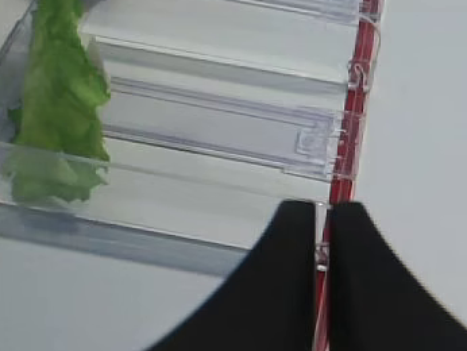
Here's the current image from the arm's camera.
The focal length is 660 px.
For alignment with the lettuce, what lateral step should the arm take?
Left 104 mm.
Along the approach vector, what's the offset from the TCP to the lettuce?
141 mm.
